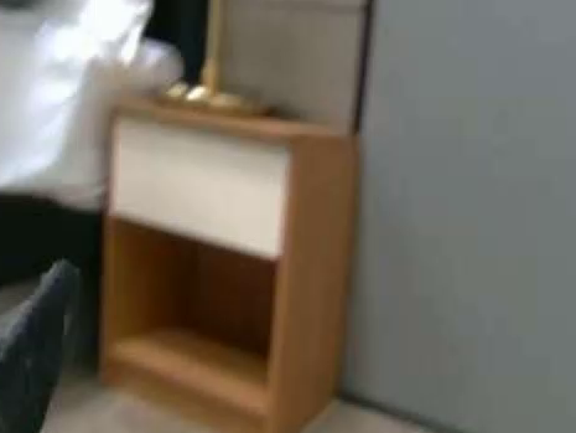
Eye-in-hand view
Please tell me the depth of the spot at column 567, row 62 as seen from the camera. 103.6 cm
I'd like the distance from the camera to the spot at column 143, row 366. 113.4 cm
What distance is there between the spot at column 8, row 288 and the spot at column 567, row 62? 98.0 cm
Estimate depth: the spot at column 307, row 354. 109.7 cm
